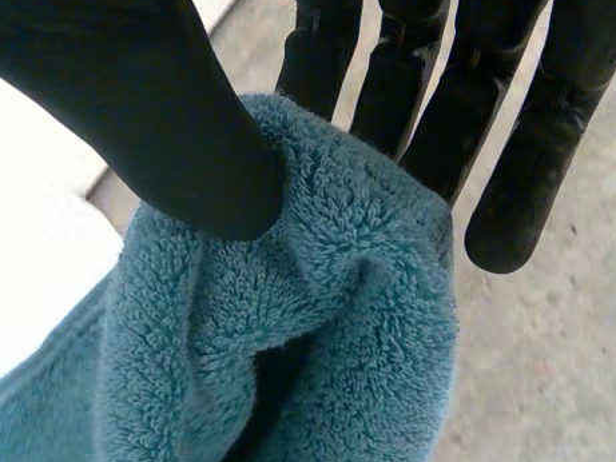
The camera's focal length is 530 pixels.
In camera coordinates, the spot at <2, 140> has a depth of 78.2 centimeters.
The spot at <0, 265> lies at roughly 59.1 centimeters from the camera.
Depth comparison of the spot at <78, 239> and the spot at <473, 310>: the farther is the spot at <78, 239>.
In this image, the depth of the spot at <559, 379> is roughly 52.6 centimeters.
A string stretched from the spot at <0, 265> to the spot at <473, 310> would measure 52.7 centimeters.
The segment joining the spot at <2, 140> and the spot at <520, 405> has a length of 77.3 centimeters.
In this photo, of the spot at <520, 405> and the spot at <207, 23>, the more distant one is the spot at <207, 23>.
